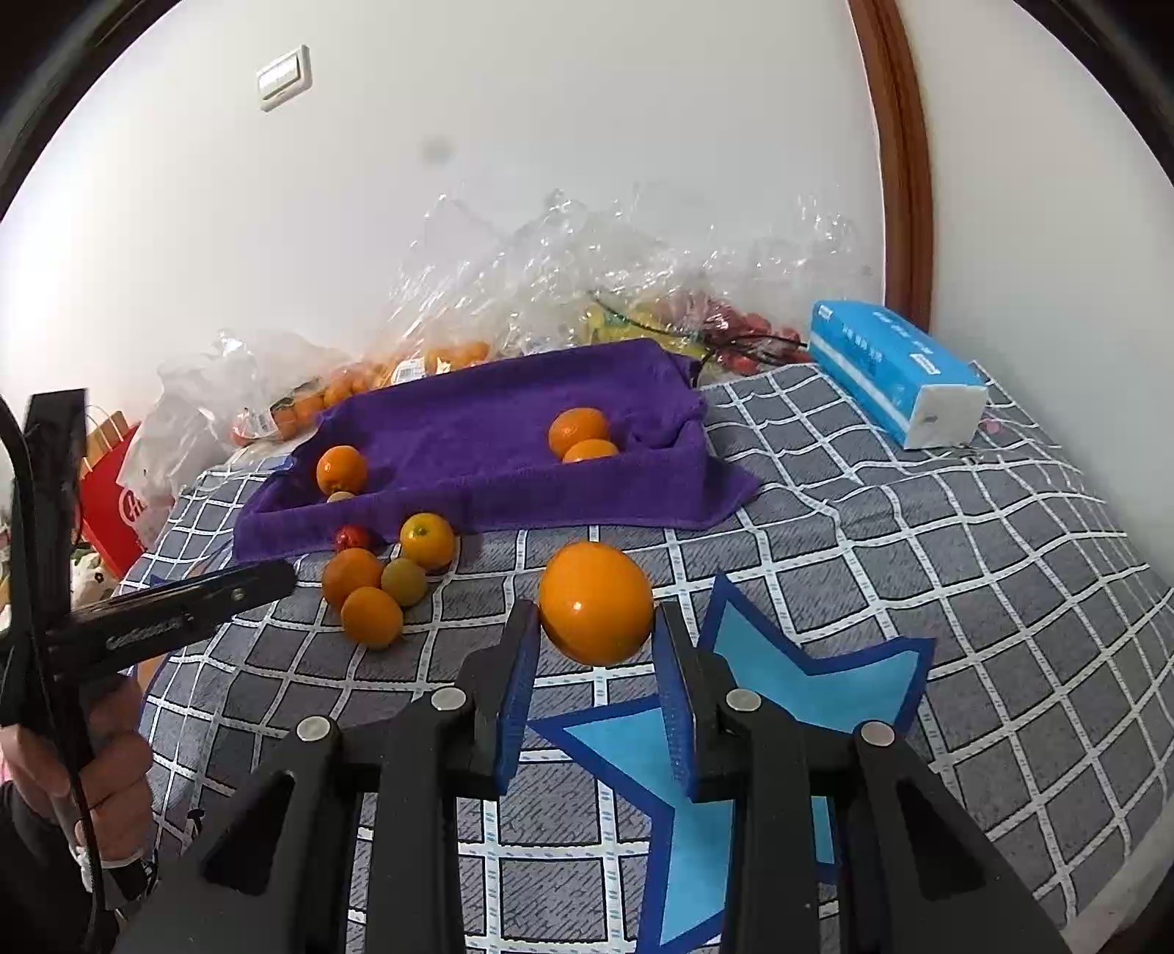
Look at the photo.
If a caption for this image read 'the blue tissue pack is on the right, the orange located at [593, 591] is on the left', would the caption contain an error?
no
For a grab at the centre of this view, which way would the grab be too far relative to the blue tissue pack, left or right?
left
